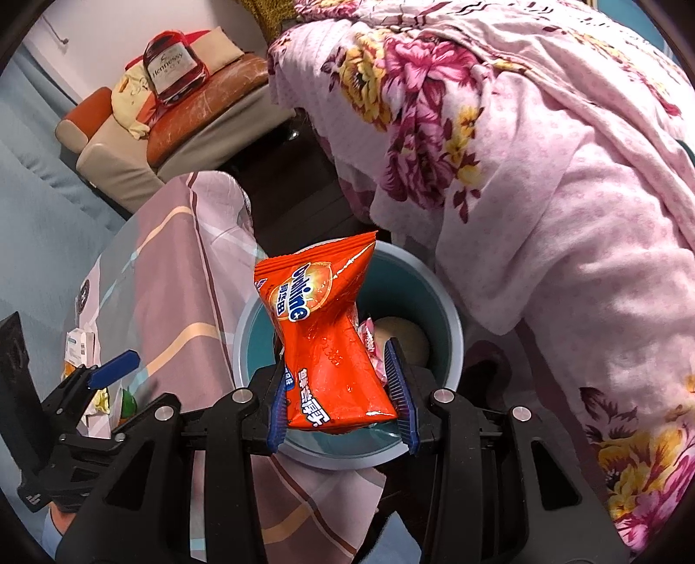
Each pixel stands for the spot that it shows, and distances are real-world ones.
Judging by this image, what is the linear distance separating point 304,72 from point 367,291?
0.37 m

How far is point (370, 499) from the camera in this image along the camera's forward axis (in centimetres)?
27.2

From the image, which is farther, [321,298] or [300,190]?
[300,190]

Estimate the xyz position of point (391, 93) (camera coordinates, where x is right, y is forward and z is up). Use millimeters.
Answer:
(46, 207, 179)

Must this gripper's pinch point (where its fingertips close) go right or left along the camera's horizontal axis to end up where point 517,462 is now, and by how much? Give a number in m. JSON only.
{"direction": "right", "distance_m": 0.043}

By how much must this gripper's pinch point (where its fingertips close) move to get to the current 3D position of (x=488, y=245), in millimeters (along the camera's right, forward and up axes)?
(109, 52, 63)

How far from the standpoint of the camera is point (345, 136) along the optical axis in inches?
13.80

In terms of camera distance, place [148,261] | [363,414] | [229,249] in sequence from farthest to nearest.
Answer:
[229,249]
[148,261]
[363,414]

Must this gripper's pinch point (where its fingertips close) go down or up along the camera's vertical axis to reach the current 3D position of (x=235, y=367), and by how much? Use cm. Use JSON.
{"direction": "down", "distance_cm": 5.7}

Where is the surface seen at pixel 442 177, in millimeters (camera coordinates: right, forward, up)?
(85, 207, 88)

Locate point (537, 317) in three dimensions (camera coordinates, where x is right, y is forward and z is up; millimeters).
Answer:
(153, 169, -30)

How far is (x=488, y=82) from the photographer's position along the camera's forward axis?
0.14 metres

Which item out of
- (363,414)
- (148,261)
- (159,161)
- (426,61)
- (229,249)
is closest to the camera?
(363,414)

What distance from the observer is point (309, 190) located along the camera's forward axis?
101.4cm

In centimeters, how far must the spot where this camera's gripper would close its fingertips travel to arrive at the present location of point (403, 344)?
23.2

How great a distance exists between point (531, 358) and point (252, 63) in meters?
1.30

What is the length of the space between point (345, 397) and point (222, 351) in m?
0.21

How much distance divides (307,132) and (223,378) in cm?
124.4

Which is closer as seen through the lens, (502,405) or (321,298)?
(321,298)

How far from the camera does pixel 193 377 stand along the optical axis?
21.8 centimetres

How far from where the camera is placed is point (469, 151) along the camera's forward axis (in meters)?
0.16

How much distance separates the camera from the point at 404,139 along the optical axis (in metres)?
0.21

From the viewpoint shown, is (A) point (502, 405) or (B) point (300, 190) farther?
(B) point (300, 190)

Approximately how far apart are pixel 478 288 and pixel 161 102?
1.45 meters

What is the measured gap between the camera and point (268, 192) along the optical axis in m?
1.08

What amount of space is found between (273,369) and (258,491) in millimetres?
168

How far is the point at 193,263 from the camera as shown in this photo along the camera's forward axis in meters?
0.29
